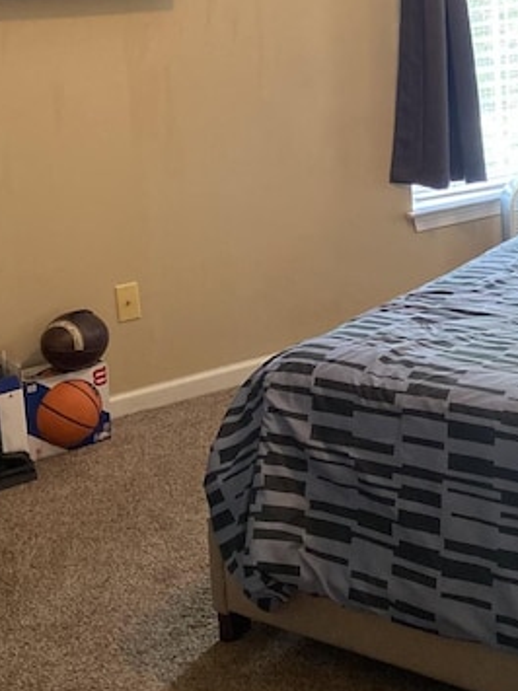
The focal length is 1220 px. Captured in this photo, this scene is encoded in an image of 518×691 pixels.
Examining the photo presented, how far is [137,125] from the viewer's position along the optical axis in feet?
12.1

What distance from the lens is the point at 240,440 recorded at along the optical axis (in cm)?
250

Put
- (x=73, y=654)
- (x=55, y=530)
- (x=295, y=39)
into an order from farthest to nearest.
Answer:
1. (x=295, y=39)
2. (x=55, y=530)
3. (x=73, y=654)

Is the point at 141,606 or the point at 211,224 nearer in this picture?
the point at 141,606

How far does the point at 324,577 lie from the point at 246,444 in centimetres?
31

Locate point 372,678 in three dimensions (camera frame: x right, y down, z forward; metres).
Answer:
(0.23, 0.64, 2.47)

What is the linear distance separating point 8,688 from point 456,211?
7.82 feet

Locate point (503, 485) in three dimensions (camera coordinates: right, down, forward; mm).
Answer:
(417, 237, 2106)

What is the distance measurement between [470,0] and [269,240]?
44.8 inches

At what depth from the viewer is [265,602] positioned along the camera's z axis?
8.02 ft

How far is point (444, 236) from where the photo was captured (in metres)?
4.34

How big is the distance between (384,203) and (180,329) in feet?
2.76

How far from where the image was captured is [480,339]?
7.87 ft

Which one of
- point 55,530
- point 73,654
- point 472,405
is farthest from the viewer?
point 55,530

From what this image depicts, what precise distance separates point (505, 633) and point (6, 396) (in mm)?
1789

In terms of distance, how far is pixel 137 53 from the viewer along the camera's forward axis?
3.64m

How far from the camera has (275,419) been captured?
239 cm

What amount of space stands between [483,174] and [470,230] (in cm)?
30

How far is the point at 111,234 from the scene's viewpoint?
148 inches

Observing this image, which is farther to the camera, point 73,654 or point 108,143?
point 108,143

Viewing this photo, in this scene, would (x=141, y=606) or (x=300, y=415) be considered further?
(x=141, y=606)

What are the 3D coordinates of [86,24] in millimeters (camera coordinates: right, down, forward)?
(-508, -940, 3546)

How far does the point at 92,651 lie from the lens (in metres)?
2.68
